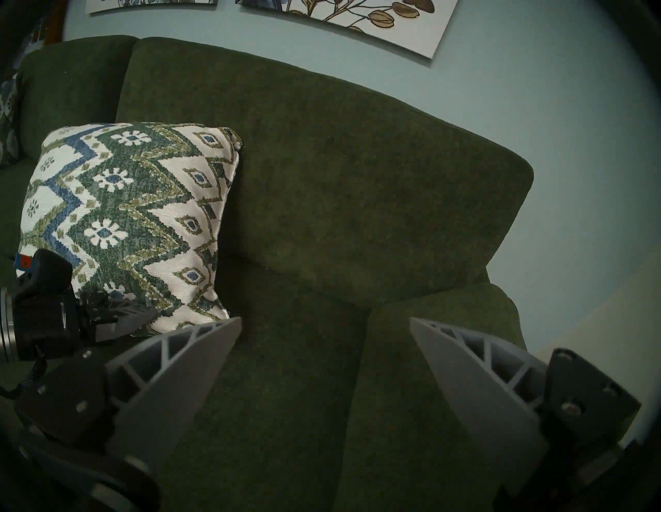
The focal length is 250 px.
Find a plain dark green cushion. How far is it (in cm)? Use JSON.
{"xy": [361, 196], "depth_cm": 49.1}
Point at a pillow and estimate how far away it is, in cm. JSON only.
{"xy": [125, 200], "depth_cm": 31.2}
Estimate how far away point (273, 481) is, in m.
0.322
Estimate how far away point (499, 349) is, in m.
0.072
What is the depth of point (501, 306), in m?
0.391
